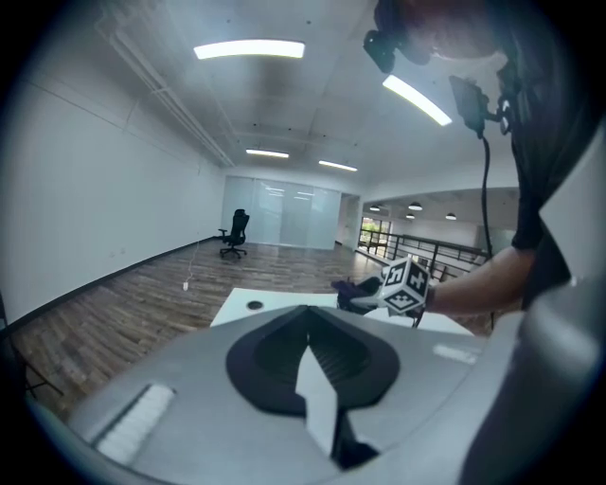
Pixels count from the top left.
the office chair near column 236, row 232 observed depth = 290 centimeters
depth of the disc near column 254, row 306 = 47 centimeters
depth gap point column 243, row 147 vs point column 183, row 200 = 89 centimeters
